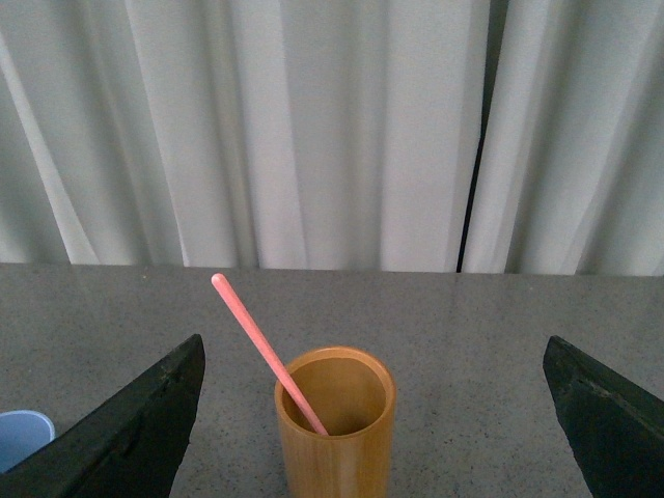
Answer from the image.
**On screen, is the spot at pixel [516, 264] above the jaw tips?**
yes

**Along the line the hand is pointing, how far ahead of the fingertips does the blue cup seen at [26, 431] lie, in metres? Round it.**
0.11m

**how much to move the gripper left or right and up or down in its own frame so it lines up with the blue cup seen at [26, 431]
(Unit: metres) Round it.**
0.23m left / 0.19m down

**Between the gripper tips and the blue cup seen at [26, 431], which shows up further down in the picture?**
the blue cup seen at [26, 431]

